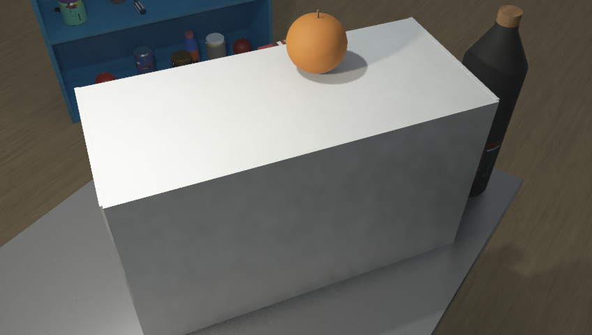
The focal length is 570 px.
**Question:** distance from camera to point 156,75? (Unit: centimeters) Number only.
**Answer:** 70.6

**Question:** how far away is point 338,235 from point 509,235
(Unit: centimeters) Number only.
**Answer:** 109.0

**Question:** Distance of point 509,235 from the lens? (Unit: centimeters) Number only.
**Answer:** 166.0

